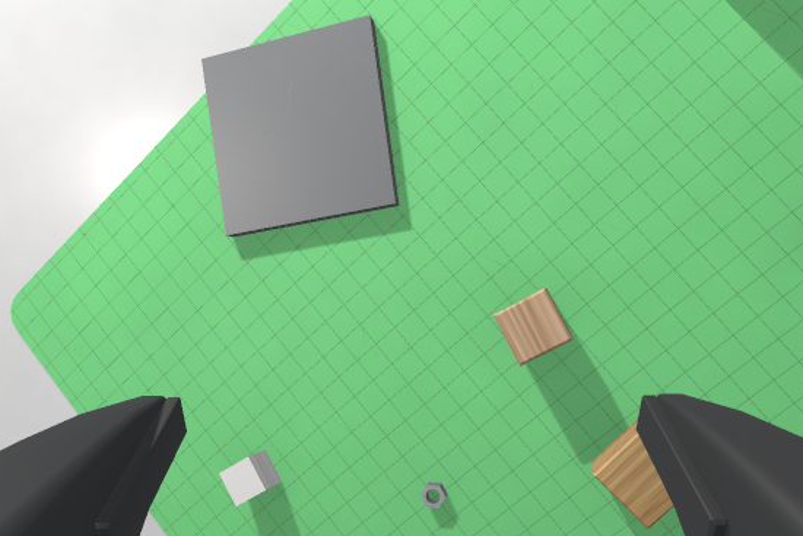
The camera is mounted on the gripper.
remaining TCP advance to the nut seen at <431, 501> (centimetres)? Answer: 20.9 centimetres.
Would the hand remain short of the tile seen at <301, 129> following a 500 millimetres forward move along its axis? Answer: No.
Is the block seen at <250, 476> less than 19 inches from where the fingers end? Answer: Yes.
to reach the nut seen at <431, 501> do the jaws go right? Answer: Yes.
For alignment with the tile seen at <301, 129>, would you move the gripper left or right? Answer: Left.
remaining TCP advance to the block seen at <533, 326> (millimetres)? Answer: 219 millimetres.
